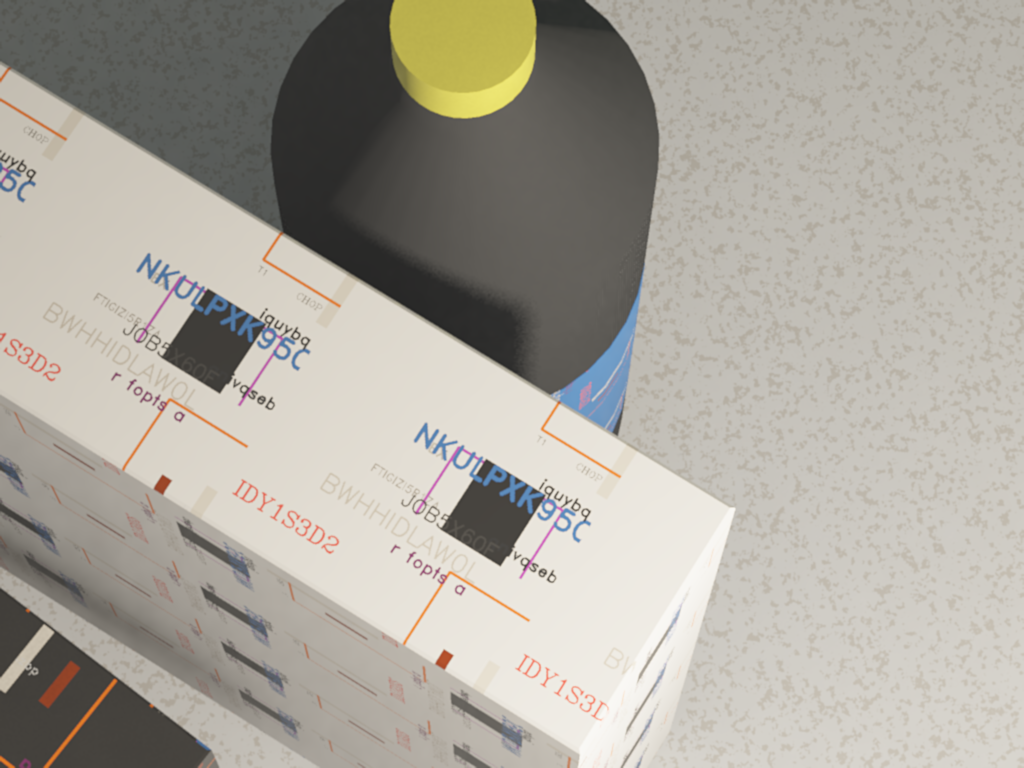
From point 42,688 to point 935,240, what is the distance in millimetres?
294

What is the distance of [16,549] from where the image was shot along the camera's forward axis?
999 mm

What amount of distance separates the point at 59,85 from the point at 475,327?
11.70 inches

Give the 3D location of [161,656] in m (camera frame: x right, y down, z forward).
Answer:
(-0.096, 0.075, 1.026)

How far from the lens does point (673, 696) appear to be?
3.156ft

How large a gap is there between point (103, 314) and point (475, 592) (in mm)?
97

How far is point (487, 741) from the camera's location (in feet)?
2.676

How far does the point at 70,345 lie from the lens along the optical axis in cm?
77.8

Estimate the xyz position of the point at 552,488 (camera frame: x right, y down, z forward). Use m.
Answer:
(0.008, 0.021, 0.771)

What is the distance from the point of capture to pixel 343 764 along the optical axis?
100.6cm

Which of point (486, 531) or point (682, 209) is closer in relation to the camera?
point (486, 531)

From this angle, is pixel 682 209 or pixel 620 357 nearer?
pixel 620 357

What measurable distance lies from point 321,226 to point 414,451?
80mm

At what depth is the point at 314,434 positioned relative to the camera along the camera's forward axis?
2.537ft

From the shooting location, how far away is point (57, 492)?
857mm

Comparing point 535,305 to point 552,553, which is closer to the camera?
point 552,553

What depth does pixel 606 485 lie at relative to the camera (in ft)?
2.530

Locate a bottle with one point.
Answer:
(481,177)
